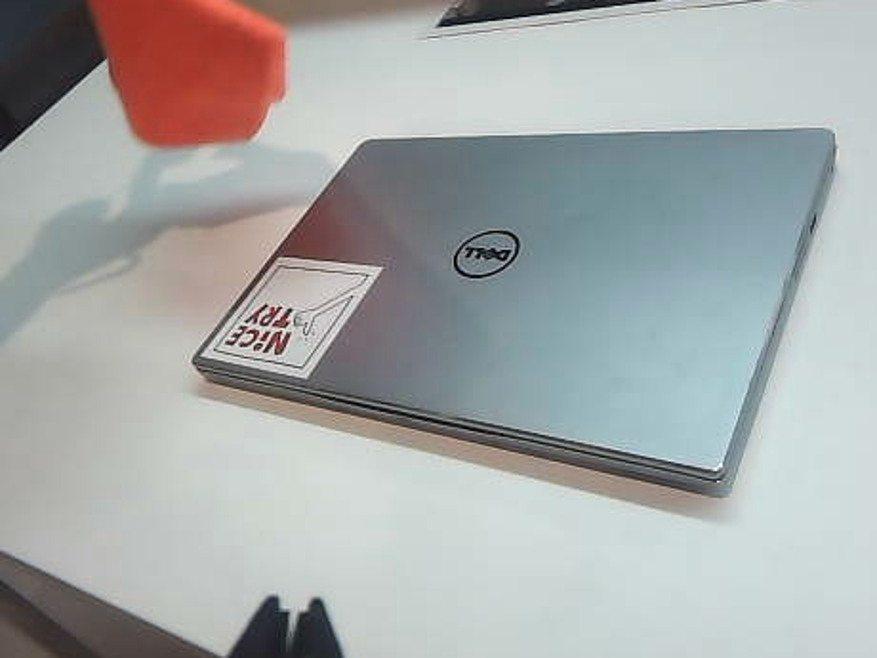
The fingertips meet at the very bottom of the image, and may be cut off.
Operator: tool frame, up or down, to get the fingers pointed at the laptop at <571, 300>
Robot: down
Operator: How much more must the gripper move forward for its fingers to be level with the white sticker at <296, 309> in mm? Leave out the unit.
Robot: 392
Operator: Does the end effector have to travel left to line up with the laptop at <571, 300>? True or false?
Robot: false
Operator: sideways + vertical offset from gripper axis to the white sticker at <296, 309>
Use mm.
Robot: left 49; down 205
